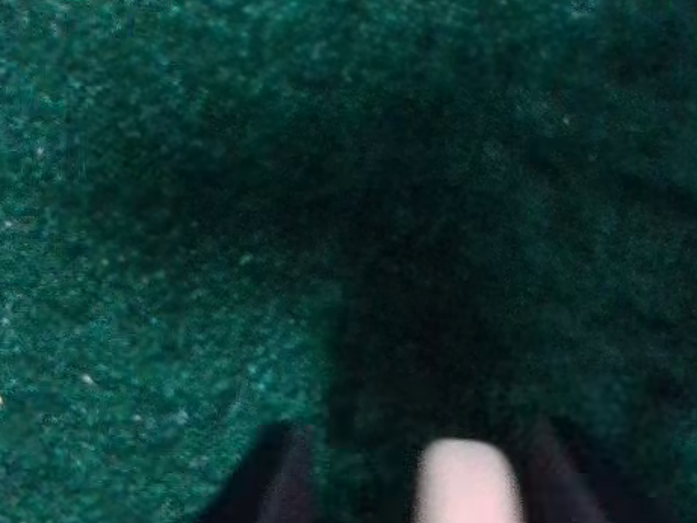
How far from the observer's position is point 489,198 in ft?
0.366

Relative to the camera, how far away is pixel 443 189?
0.366 feet

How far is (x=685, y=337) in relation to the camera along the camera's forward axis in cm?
11.2

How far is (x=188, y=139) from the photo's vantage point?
0.374ft

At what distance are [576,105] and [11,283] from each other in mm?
75

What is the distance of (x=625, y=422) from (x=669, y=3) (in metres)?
0.051

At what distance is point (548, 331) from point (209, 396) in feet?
0.145

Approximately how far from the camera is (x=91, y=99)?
11.4cm

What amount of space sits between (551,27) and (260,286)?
1.86 inches

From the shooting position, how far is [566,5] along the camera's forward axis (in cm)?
10.6

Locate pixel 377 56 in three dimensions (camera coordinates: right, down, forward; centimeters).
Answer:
(0.3, -2.4, 10.9)

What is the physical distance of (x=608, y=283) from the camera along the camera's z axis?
112 mm

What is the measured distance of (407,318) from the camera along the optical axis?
0.378 feet

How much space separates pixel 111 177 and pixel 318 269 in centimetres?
2.8

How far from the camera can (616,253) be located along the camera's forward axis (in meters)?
0.111

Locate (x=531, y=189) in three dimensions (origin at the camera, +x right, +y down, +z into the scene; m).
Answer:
(0.022, -0.009, 0.111)

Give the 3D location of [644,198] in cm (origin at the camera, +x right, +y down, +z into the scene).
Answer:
(3.5, -0.8, 10.9)
